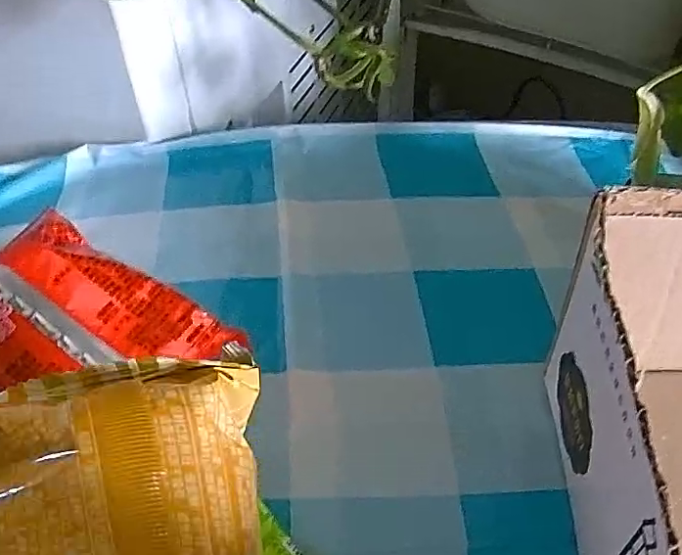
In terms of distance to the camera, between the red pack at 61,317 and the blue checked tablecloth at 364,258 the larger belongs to the blue checked tablecloth.
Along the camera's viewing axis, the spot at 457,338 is 287 millimetres out.
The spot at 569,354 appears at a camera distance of 236 millimetres.
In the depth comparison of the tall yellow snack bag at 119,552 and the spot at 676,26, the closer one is the tall yellow snack bag at 119,552.
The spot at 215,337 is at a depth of 255 millimetres.
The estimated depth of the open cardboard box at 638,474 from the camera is 174 millimetres.
